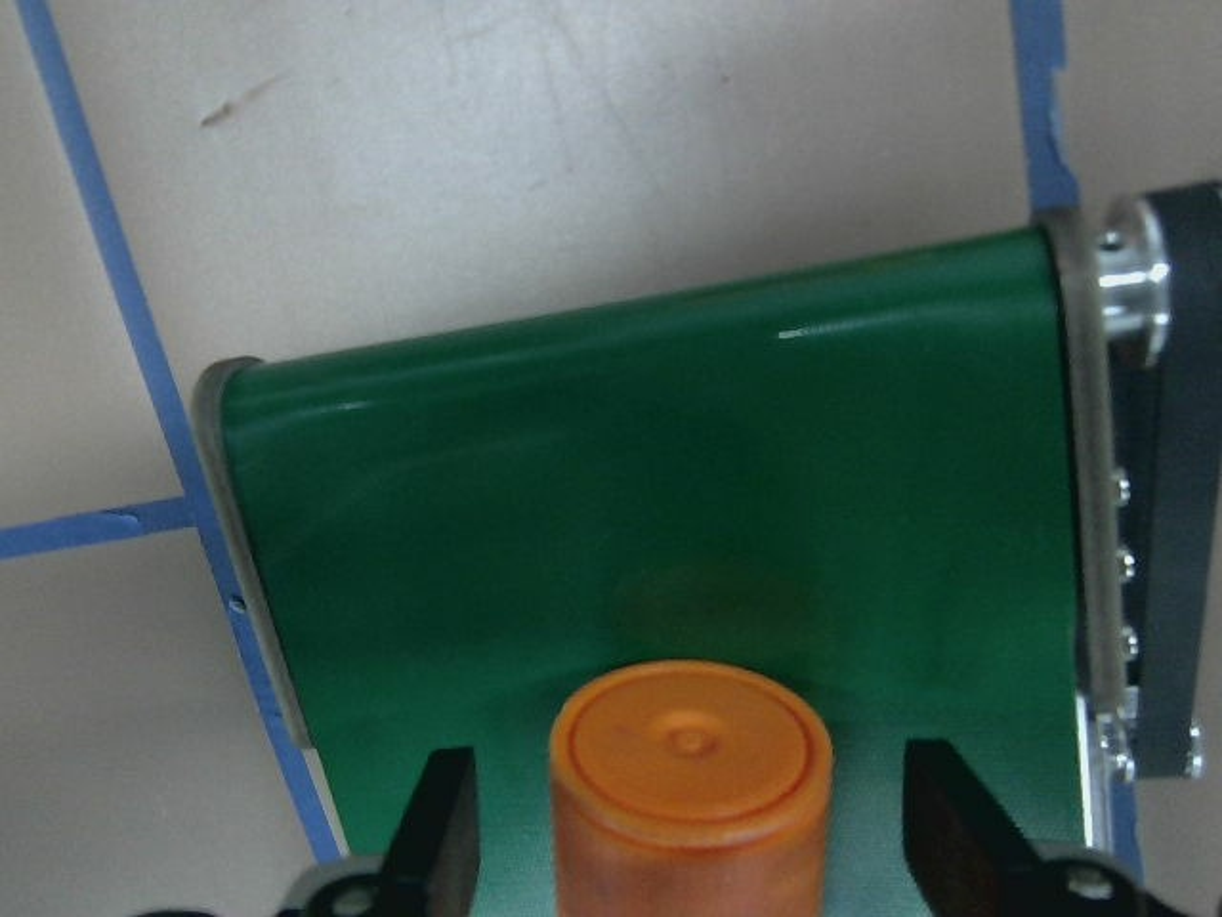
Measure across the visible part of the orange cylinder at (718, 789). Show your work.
Actual size ≈ 4.4 cm
Edge pixels: (552, 789), (829, 789)
Apparent size = 829 − 552 = 277 px
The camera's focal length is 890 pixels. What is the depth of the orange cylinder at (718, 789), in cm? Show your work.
Depth = focal length × actual size / apparent size = 890 × 4.4 / 277 = 14.1 cm
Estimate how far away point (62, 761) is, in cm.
31.0
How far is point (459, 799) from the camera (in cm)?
13.8
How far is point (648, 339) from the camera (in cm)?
14.9
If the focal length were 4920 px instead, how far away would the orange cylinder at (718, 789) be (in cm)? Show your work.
Depth = focal length × actual size / apparent size = 4920 × 4.4 / 277 = 78.2 cm
